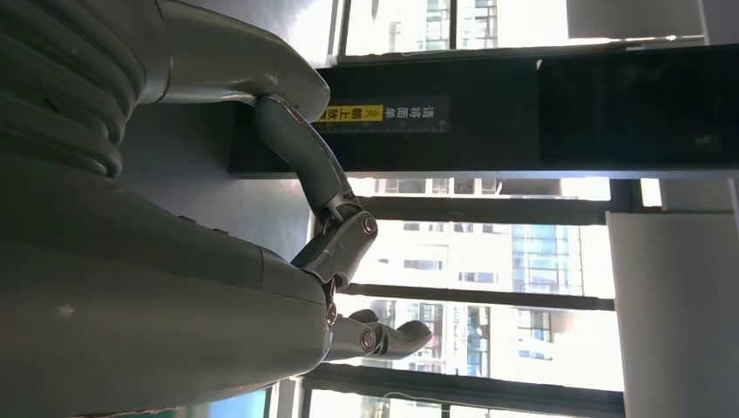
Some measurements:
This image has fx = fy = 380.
(1) depth from camera for pixel [427, 70]
Solution: 43.6 centimetres
(2) how far pixel [689, 115] from pixel [652, 383]
Solution: 156.6 centimetres
(3) Is the distance from the camera to pixel [534, 95] smaller than the distance from the camera to pixel [612, 205]? Return a boolean.
Solution: true
(4) What is the distance between the camera and pixel [689, 115]?
Solution: 36.4 centimetres
(5) what's the real distance pixel [580, 370] to pixel [230, 117]
Solution: 201.1 centimetres
(6) Pixel [652, 383] or pixel [580, 370]: which one is nearer the camera?
Solution: pixel [652, 383]
